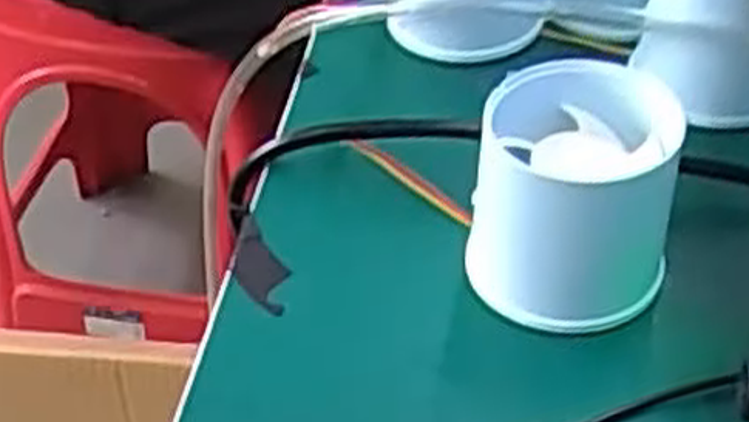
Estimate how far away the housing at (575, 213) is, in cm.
33.6
